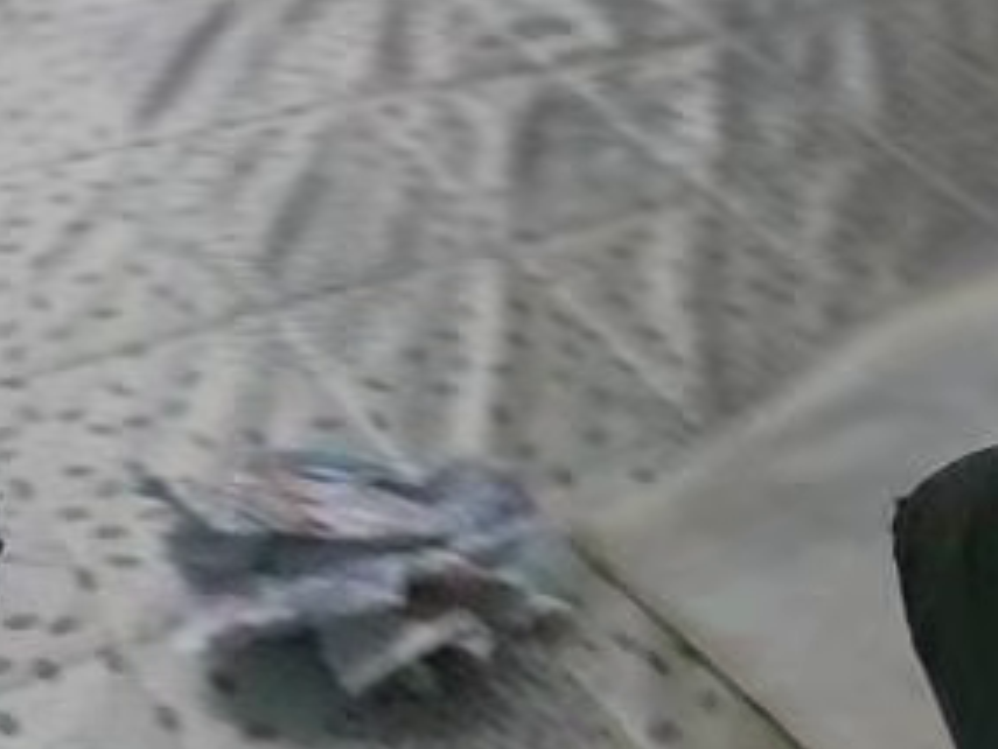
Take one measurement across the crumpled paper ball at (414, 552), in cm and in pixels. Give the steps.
Actual span ≈ 9.4 cm
Edge pixels: (186, 600), (546, 525)
Span in the image = √((546 - 186)² + (600 - 525)²) = 368 px
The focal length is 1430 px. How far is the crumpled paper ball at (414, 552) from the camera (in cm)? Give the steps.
Depth = focal length × actual span / span in the image = 1430 × 9.4 / 368 = 36.5 cm
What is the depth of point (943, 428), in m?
0.34
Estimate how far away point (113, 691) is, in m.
0.34
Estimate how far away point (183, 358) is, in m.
0.43
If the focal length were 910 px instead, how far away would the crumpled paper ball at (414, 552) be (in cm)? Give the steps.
Depth = focal length × actual span / span in the image = 910 × 9.4 / 368 = 23.2 cm
